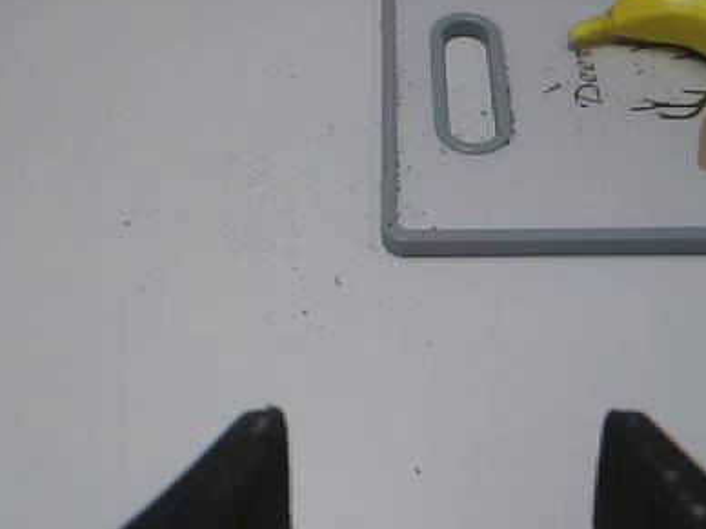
camera to pixel (17, 469) distance pls
36.8cm.
So which is further, pixel (70, 111) or pixel (162, 259)?
Pixel (70, 111).
How far does the camera sit from the slot handle near (468, 79)?
48.8cm.
Depth estimate for pixel (62, 224), please.
44.6cm.
The cutting board near (423, 220): less than 20cm from camera?
No.
From the camera, how far is pixel (404, 475)?
35.2cm.
how far is pixel (17, 469) from the cutting board near (423, 220) in real life
20.1cm.
Distance, the slot handle near (468, 79) to pixel (162, 259)?
19.2cm.
